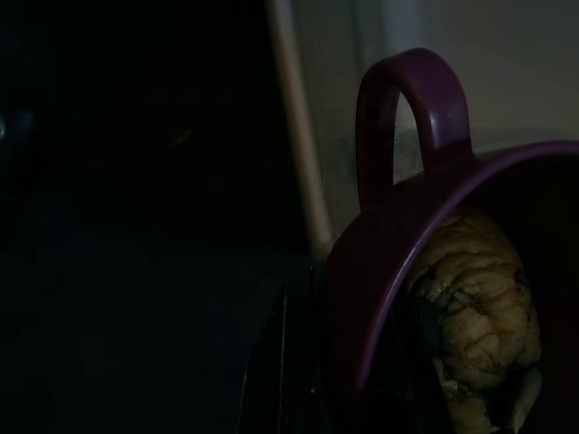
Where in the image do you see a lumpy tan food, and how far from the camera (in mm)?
(476, 313), 89 mm

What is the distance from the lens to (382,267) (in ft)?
0.232

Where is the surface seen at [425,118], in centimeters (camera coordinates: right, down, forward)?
(2.8, -2.0, 7.9)

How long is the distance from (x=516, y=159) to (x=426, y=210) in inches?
0.79

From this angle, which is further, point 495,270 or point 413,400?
point 495,270

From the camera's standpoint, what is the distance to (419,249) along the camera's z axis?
6.7cm

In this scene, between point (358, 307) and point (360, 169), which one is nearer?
point (358, 307)

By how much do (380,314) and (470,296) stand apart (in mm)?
34

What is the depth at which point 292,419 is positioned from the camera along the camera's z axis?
0.204ft

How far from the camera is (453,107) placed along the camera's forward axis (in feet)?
0.267

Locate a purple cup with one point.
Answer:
(408, 235)

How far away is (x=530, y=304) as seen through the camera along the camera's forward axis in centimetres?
9.4

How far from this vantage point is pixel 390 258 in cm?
7.0

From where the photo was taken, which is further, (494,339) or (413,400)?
(494,339)

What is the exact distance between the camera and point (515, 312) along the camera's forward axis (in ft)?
0.296

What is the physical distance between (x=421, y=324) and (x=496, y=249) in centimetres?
2.7

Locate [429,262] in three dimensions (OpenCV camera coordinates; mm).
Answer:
(33, 11, 92)

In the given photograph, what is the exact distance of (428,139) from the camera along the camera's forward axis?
0.081 m

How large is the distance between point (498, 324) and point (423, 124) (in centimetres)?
4.9
